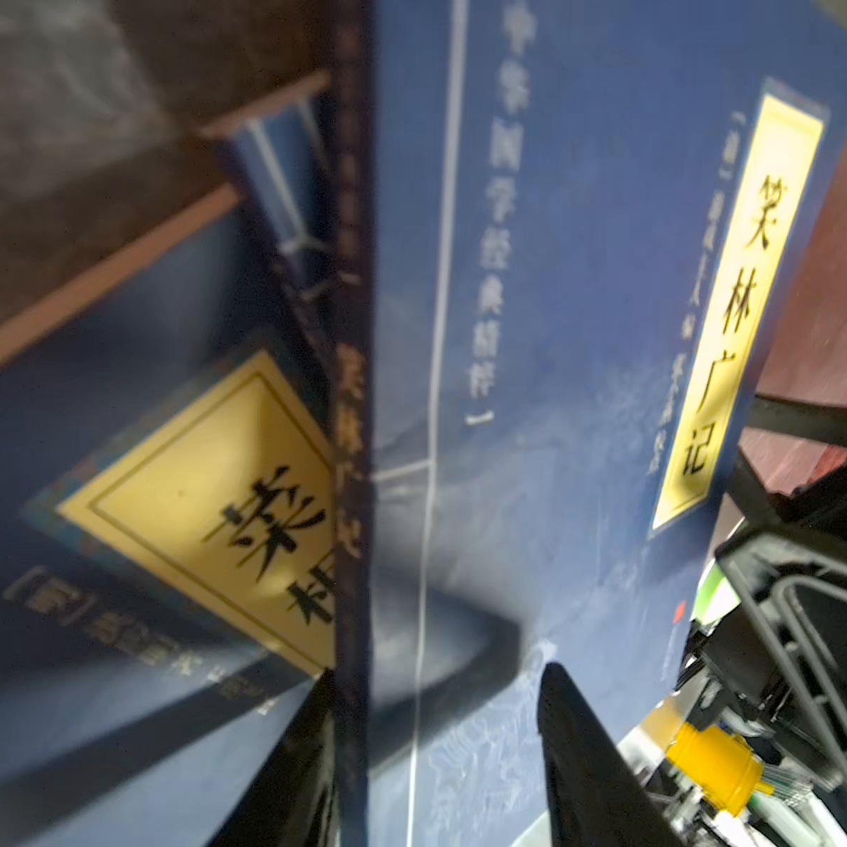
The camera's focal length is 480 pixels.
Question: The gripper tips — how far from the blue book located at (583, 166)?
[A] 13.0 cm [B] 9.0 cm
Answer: B

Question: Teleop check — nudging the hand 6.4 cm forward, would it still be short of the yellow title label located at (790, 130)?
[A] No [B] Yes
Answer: A

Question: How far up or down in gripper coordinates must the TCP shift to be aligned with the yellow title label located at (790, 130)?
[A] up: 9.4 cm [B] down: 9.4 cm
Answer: A

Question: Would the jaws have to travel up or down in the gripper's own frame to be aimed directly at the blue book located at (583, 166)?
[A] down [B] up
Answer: B

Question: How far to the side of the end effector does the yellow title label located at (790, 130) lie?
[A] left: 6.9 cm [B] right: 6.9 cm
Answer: B

